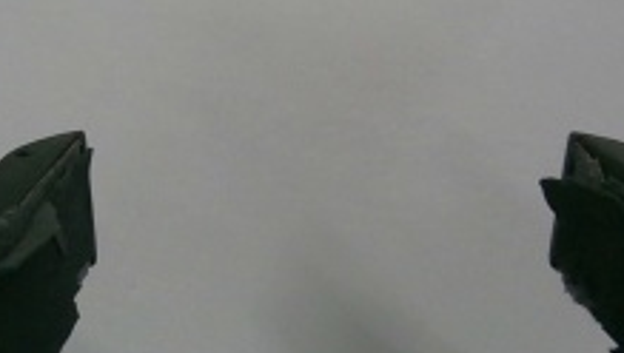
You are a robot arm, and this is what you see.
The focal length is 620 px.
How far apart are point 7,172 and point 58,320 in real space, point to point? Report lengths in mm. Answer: 21 mm
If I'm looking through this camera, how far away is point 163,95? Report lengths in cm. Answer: 17.3 cm
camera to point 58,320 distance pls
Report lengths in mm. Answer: 79 mm
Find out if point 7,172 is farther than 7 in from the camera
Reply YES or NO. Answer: NO
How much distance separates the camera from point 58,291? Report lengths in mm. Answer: 79 mm
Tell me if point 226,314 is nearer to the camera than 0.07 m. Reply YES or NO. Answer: NO
